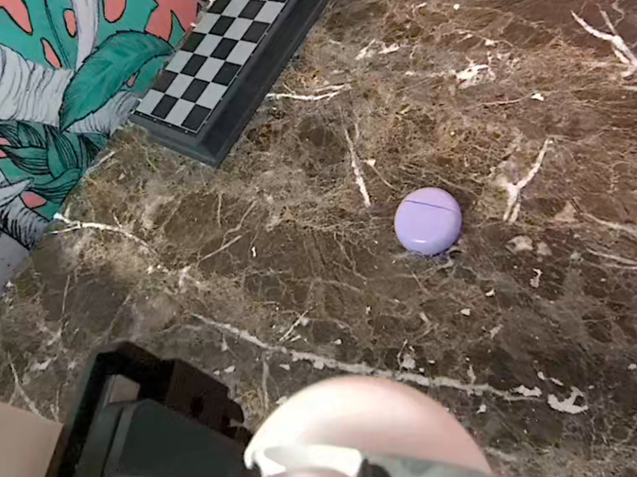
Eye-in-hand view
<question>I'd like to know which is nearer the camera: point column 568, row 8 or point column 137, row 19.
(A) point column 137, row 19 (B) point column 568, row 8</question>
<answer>B</answer>
